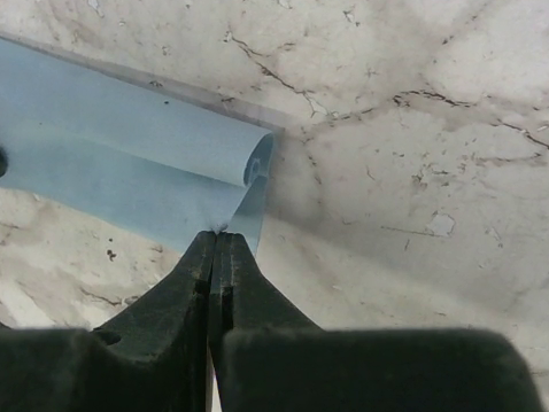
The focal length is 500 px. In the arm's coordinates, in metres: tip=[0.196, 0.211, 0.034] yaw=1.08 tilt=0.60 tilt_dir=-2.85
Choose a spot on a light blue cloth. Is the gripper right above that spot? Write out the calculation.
Light blue cloth: at (152, 163)
Going straight down, the gripper lands at: (240, 219)
Gap right in the picture ≈ -0.034 m
Gap up in the picture ≈ 0.013 m
Picture right, in the arm's axes = (cos(yaw), sin(yaw)) = (cos(1.08), sin(1.08)) = (0.471, 0.882)
Picture up, in the arm's axes = (-sin(yaw), cos(yaw)) = (-0.882, 0.471)
Move = gap right * picture right + gap up * picture up = -0.034 * (0.471, 0.882) + 0.013 * (-0.882, 0.471) = (-0.027, -0.024) m
New position = tip + move = (0.196, 0.211) + (-0.027, -0.024) = (0.169, 0.187) m
Distance to move = sqrt((-0.027)^2 + (-0.024)^2) = 0.036 m
Lined up (within 0.02 m)? 0.036 >= 0.02, so no
